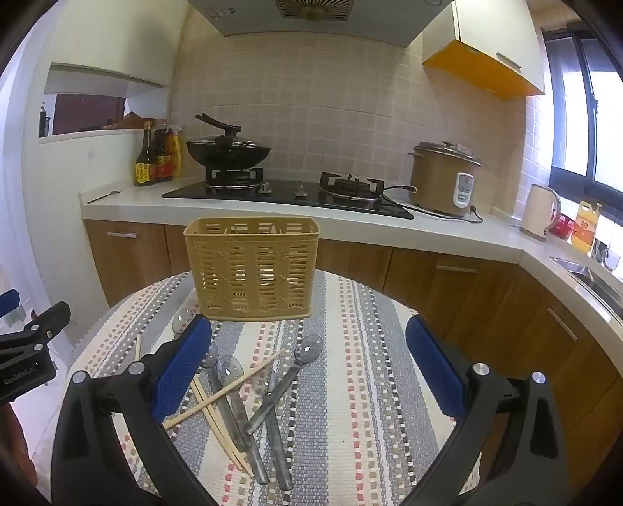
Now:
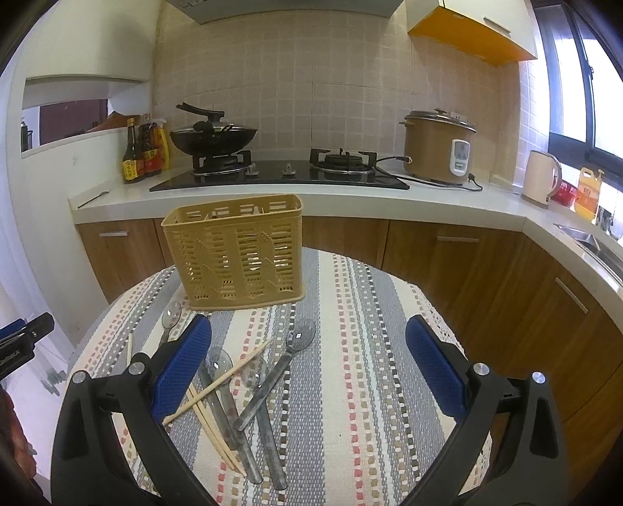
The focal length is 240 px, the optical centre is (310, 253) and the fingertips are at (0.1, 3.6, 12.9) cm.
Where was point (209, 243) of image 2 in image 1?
[228, 256]
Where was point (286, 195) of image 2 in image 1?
[303, 218]
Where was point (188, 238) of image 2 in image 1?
[208, 249]
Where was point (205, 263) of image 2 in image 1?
[222, 274]
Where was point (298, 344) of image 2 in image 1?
[306, 357]
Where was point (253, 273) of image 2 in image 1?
[267, 288]
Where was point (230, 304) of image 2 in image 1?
[241, 316]
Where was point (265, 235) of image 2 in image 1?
[283, 254]
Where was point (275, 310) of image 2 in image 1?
[283, 324]
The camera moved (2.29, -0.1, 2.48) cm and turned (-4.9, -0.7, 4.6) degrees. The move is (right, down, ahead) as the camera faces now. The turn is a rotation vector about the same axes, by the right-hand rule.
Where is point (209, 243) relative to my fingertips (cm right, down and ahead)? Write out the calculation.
In image 1: (228, 256)
Lens distortion: too large to triangulate
Depth ≈ 28.3 cm
Right of the camera ≈ -12.7 cm
Down from the camera ≈ -1.3 cm
From the fingertips = (right, down, depth) − fingertips = (-12.7, -1.3, 28.3) − (0.1, 3.6, 12.9) = (-12.8, -4.9, 15.4) cm
Between the fingers? no
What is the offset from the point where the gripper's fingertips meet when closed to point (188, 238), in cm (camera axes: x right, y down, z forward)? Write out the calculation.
In image 1: (208, 249)
Lens distortion: too large to triangulate
Depth ≈ 27.5 cm
Right of the camera ≈ -15.4 cm
Down from the camera ≈ -1.9 cm
From the fingertips = (right, down, depth) − fingertips = (-15.4, -1.9, 27.5) − (0.1, 3.6, 12.9) = (-15.5, -5.5, 14.6) cm
Between the fingers? no
